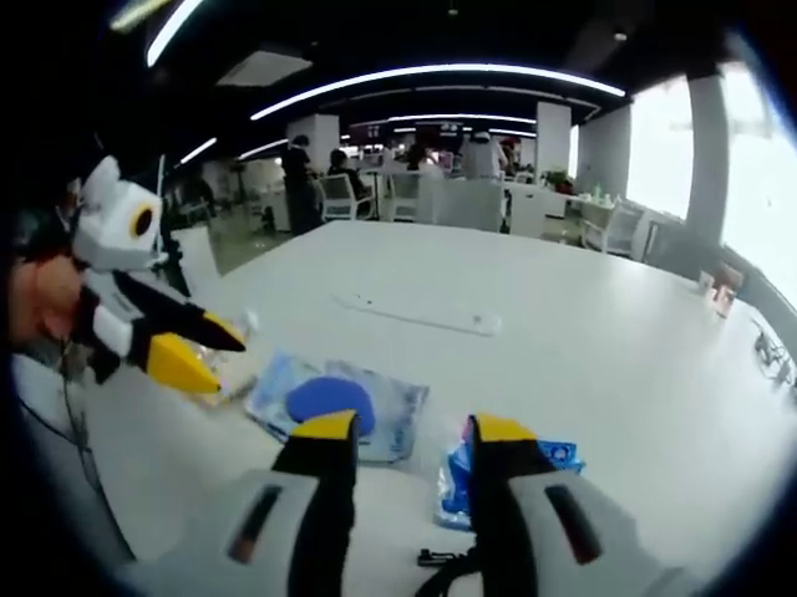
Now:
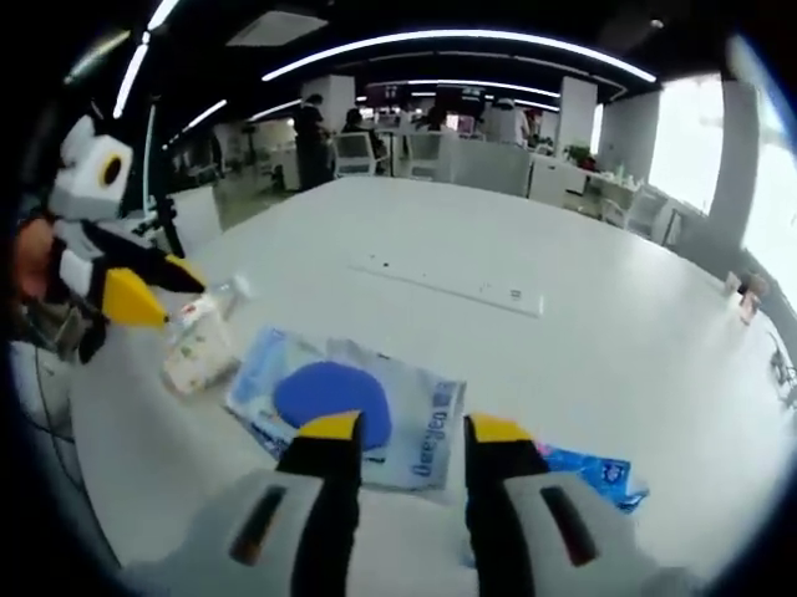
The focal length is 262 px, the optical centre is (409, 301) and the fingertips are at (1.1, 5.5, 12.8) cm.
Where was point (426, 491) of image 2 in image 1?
[398, 463]
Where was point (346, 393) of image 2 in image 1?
[341, 398]
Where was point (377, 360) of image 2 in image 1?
[364, 374]
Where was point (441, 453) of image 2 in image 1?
[409, 434]
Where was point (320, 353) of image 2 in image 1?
[320, 371]
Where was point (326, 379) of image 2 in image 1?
[326, 389]
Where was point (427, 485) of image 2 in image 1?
[399, 458]
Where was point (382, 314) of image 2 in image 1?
[367, 341]
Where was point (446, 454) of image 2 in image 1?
[413, 435]
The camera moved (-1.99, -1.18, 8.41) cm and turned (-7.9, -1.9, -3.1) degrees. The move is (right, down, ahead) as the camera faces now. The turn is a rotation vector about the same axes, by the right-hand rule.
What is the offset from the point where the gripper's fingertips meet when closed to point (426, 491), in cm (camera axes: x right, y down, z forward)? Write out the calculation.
Match in image 1: (398, 463)
Lens distortion: too large to triangulate
Estimated depth ≈ 15.7 cm
Right of the camera ≈ 1.3 cm
Down from the camera ≈ 14.2 cm
Offset = (right, down, depth) - fingertips = (1.3, 14.2, 15.7) - (1.1, 5.5, 12.8) = (0.2, 8.7, 2.9) cm
Between the fingers? no
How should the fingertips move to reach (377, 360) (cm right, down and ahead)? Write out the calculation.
Match in image 1: (364, 374)
Lens distortion: too large to triangulate
Estimated depth ≈ 24.2 cm
Right of the camera = (x - centre x) * depth / focal length = (377 - 409) * 24.2 / 262 = -3.0 cm
Down from the camera = (y - centre y) * depth / focal length = (360 - 301) * 24.2 / 262 = 5.4 cm
Offset = (right, down, depth) - fingertips = (-3.0, 5.4, 24.2) - (1.1, 5.5, 12.8) = (-4.1, -0.1, 11.4) cm
Between the fingers? no
